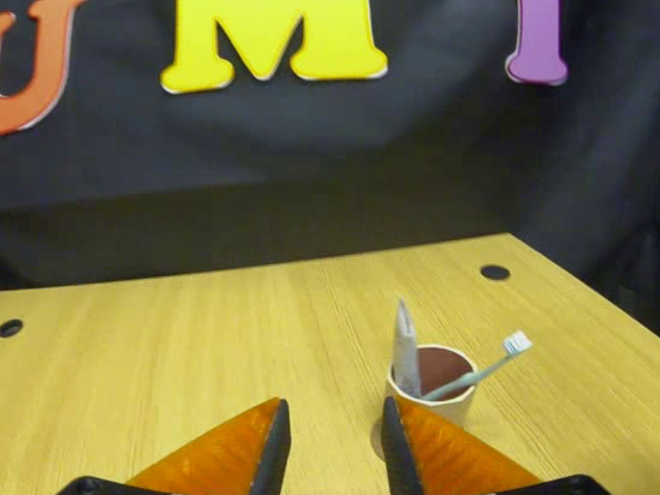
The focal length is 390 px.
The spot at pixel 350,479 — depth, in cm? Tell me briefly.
From where the picture was taken, the spot at pixel 350,479 is about 21.0 centimeters away.
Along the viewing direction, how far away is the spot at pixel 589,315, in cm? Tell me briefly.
Relative to the camera, the spot at pixel 589,315 sits at a depth of 35.0 centimeters.
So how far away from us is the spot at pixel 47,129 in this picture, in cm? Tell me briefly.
The spot at pixel 47,129 is at a depth of 28.1 centimeters.
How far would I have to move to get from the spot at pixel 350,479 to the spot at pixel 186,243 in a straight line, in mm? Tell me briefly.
distance from the spot at pixel 350,479 to the spot at pixel 186,243 is roughly 308 millimeters
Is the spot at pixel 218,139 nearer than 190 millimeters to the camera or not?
No.
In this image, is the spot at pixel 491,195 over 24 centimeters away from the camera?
Yes.
